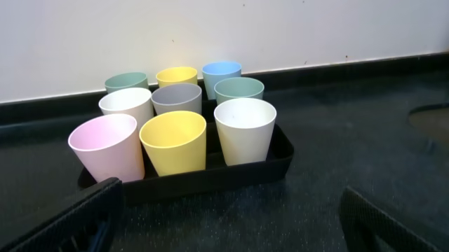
**Relative to the pink cup near (103, 140), is steering to the left a move toward or away from it? Answer in JSON.**
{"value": "toward"}

**Setting something down next to the yellow cup near (172, 135) but not between the white cup near (245, 115) and the yellow cup near (172, 135), which side of the yellow cup near (172, 135) should it go, right or left? Answer in JSON.**
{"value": "left"}

**Which horizontal direction in the image must a gripper holding the yellow cup near (172, 135) go to deliver it to the pink cup near (103, 140), right or left? Answer in JSON.**
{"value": "left"}

